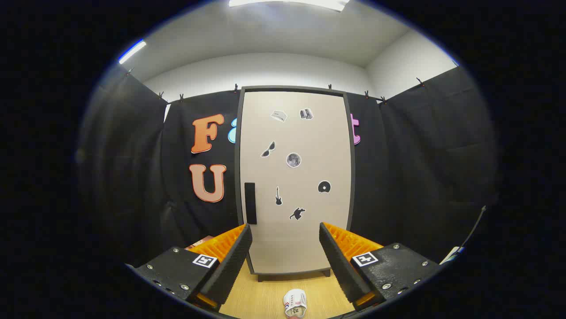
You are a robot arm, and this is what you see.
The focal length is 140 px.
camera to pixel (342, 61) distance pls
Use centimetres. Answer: ~138.0 centimetres.
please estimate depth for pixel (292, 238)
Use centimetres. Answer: ~44.0 centimetres.
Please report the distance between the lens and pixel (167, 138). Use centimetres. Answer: ~91.0 centimetres.
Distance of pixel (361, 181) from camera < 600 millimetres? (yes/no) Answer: No.
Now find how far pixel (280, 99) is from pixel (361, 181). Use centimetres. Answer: ~100.8 centimetres.
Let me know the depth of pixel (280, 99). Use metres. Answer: ~0.443 metres.
